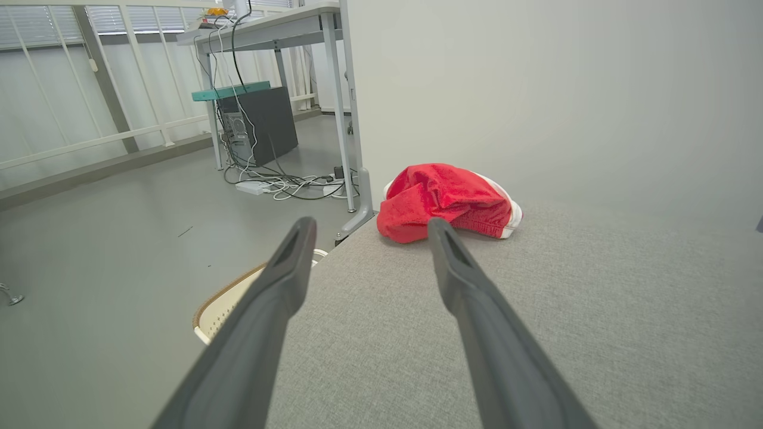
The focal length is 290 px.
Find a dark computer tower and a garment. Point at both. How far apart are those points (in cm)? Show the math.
Dark computer tower: pixel (266, 105), depth ~ 182.8 cm
Garment: pixel (436, 189), depth ~ 33.9 cm
Offset in the image plane ~ 101.0 cm
Depth offset = 182.8 - 33.9 = 148.9 cm
Total distance = sqrt(offset in the image plane**2 + depth offset**2) = sqrt(101.0**2 + 148.9**2) = 179.9 cm
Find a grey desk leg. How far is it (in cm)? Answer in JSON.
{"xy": [326, 16], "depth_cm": 99.1}
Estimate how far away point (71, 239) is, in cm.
134.8
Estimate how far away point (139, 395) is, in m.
0.653
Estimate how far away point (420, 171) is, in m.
0.351
